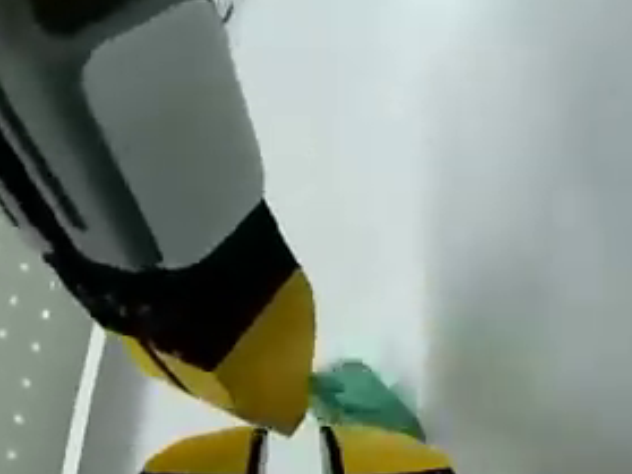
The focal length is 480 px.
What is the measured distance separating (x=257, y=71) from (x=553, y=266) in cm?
26.6

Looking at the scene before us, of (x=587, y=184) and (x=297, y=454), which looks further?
(x=297, y=454)

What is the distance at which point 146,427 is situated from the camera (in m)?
0.246

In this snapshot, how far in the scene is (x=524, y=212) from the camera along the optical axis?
15.9cm

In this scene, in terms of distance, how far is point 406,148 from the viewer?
21.0 cm

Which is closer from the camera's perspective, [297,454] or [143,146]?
[143,146]

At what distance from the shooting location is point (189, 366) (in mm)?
75

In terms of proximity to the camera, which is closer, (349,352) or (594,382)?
(594,382)

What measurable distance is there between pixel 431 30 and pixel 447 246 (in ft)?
0.406

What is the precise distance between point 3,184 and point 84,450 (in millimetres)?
275

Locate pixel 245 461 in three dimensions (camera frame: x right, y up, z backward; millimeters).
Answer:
(-14, -46, -89)

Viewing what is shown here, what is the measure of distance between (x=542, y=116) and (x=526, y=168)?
0.024 metres

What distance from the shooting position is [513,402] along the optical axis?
0.441ft

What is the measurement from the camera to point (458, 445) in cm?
13.9

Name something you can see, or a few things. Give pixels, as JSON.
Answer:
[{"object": "green hook assembly", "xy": [352, 398]}]

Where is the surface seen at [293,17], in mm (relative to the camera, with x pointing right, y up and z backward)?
(-16, 169, -343)

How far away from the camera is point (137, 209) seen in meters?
0.052

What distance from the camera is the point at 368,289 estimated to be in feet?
0.627
